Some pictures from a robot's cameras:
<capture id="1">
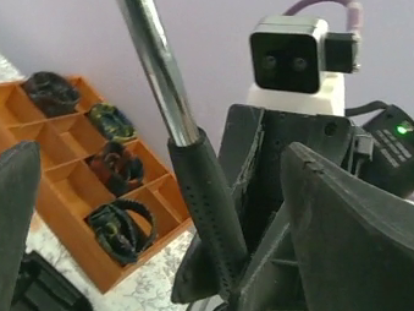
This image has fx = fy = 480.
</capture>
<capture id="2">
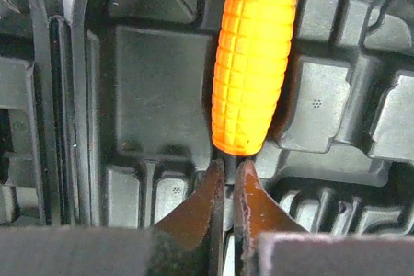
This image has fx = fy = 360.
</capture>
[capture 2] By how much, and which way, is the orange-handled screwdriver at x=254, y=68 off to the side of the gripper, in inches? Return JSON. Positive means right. {"right_in": 0.3}
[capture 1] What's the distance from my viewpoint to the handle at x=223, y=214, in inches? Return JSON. {"result_in": 6.9}
